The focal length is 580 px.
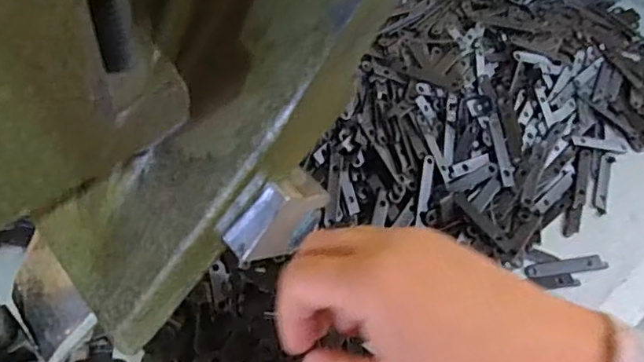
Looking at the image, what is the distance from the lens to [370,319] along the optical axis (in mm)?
242

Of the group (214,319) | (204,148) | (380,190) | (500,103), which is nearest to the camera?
(204,148)

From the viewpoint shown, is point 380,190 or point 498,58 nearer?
point 380,190

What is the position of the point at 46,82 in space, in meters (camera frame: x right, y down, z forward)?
(-0.038, -0.014, 0.077)

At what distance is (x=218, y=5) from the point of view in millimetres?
124

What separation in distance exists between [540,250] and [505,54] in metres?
0.160

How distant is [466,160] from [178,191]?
0.954 feet

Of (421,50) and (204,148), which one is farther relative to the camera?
(421,50)

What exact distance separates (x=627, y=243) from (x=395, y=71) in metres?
0.187

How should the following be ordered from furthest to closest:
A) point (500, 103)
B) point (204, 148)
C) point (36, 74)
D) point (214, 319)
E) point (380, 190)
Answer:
1. point (500, 103)
2. point (380, 190)
3. point (214, 319)
4. point (204, 148)
5. point (36, 74)

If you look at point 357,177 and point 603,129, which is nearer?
point 357,177

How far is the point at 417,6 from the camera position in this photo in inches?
18.52

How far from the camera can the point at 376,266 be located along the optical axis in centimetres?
24.2

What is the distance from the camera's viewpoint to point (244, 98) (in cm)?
12.4

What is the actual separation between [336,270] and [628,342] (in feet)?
0.378

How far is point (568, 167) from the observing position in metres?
0.413

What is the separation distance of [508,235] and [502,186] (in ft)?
0.109

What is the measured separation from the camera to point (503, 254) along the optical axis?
1.204 feet

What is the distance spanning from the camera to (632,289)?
37.1 centimetres

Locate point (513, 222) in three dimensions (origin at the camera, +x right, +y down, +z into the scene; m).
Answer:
(0.122, 0.026, 0.383)

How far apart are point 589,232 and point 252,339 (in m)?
0.232

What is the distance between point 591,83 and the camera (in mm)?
464

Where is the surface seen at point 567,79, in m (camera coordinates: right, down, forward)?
(0.186, -0.078, 0.453)
